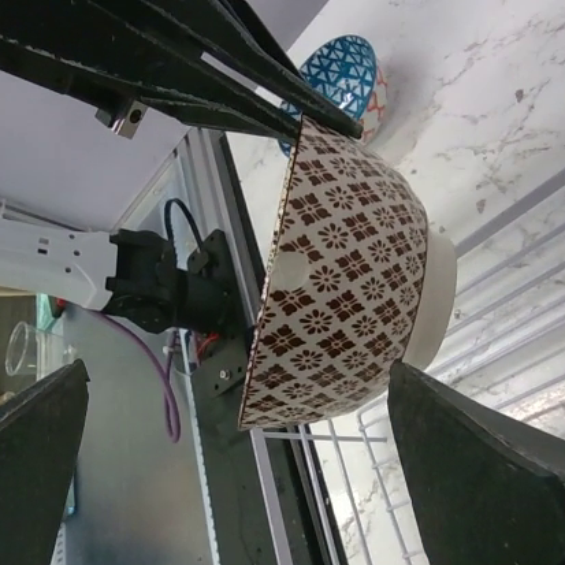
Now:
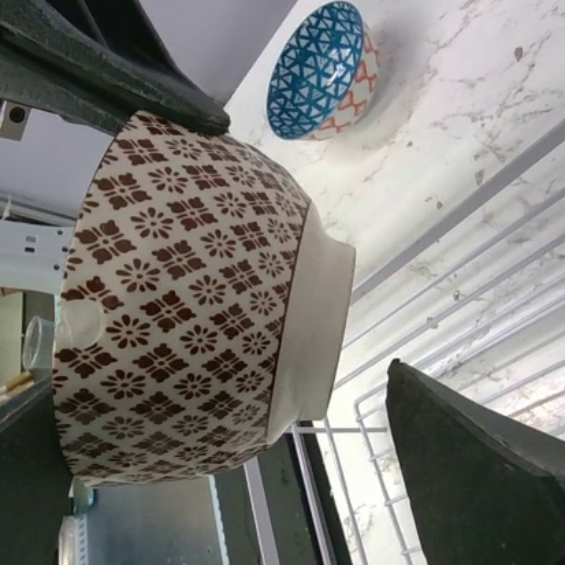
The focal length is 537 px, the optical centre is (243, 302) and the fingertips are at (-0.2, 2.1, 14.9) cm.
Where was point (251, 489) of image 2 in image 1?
[265, 490]
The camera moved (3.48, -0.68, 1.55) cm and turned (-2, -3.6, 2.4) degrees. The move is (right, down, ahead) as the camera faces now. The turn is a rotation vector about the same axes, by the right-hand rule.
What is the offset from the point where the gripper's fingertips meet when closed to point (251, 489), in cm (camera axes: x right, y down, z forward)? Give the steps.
Same point in image 1: (265, 490)
Lens distortion: small
Corrected for the turn = (265, 490) rotated by (2, 3.6, -2.4) degrees = (306, 468)
Parallax in x = 306 - 251 = 55 px
Pixels from centre = 306 - 243 = 63 px
Depth = (focal length * move right - pixels from centre * move ahead) / parallax = (537 * 3.48 - 63 * 1.55) / 55 = (1868.76 - 97.65) / 55 = 1771.11 / 55 = 32.2 cm
Right of the camera = (x - centre x) * depth / focal length = (251 - 243) * 32.2 / 537 = 0.5 cm
Down from the camera = (y - centre y) * depth / focal length = (489 - 302) * 32.2 / 537 = 11.2 cm
From the fingertips = (right, down, depth) - fingertips = (0.5, 11.2, 32.2) - (-0.2, 2.1, 14.9) = (0.7, 9.1, 17.3) cm
Would closing now pinch that exact spot? no
